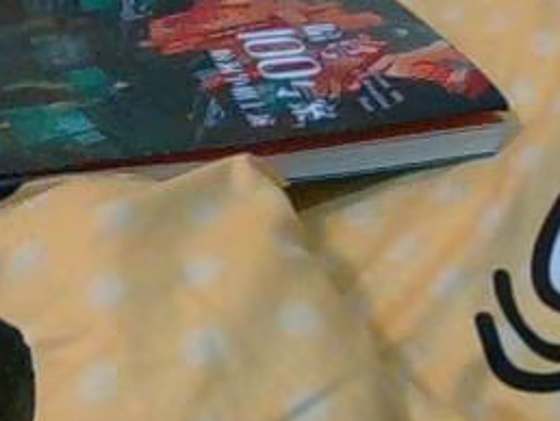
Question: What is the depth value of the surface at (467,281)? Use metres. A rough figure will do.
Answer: Somewhere near 0.27 metres.

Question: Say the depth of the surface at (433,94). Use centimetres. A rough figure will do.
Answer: About 32 centimetres from the camera.

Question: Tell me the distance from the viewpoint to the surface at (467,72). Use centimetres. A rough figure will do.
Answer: That's 33 centimetres.

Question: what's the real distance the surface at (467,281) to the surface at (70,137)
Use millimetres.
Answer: About 135 millimetres.

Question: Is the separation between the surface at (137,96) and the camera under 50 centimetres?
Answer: yep

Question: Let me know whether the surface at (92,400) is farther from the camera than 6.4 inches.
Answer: yep

